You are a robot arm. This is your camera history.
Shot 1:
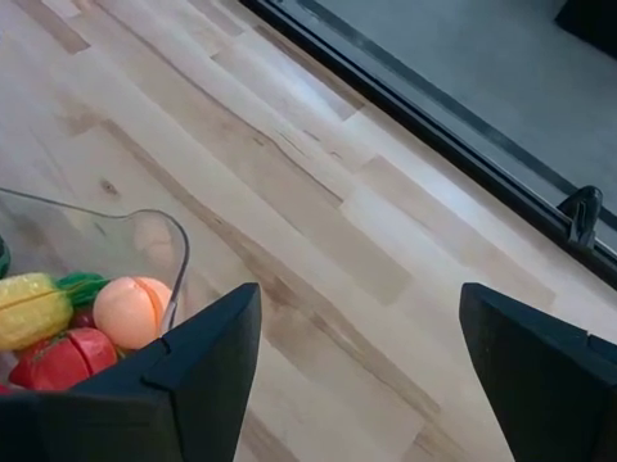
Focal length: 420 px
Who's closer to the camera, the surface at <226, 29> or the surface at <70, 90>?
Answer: the surface at <70, 90>
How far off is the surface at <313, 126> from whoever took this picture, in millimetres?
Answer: 447 millimeters
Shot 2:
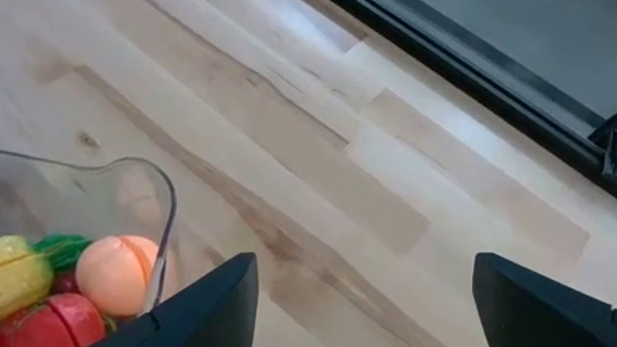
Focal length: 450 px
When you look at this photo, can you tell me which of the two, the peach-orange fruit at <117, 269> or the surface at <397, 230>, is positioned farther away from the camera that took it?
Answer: the surface at <397, 230>
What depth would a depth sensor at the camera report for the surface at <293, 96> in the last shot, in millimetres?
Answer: 416 millimeters
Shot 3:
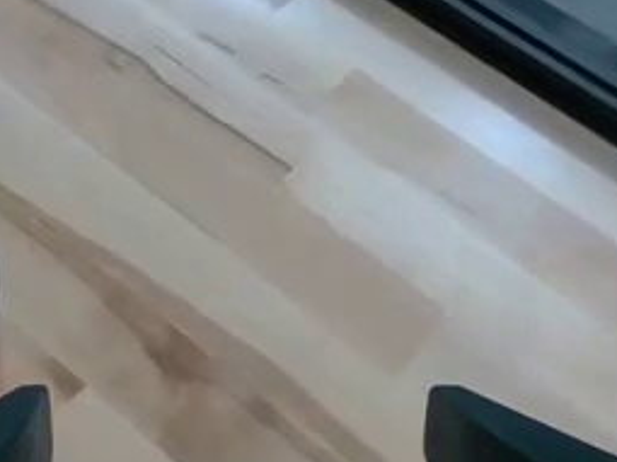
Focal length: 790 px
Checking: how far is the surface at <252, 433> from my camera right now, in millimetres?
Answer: 315 millimeters
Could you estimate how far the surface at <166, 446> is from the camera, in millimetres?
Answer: 304 millimeters
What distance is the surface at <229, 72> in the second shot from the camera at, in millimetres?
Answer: 423 millimeters
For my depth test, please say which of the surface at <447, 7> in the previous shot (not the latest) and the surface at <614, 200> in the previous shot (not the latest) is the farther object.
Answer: the surface at <447, 7> in the previous shot (not the latest)
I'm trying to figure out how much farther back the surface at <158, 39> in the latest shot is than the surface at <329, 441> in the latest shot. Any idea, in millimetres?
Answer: 93 millimeters
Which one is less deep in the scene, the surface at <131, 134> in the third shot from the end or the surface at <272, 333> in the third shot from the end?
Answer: the surface at <272, 333> in the third shot from the end
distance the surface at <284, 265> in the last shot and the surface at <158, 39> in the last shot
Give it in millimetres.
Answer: 144 millimeters
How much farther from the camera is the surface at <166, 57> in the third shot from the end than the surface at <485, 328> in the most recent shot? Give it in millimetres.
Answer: 105 millimeters
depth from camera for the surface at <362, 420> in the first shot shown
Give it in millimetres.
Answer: 310 millimeters
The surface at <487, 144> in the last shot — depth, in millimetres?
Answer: 419 millimeters
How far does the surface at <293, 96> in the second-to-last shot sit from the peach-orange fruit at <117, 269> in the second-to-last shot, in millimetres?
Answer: 214 millimeters
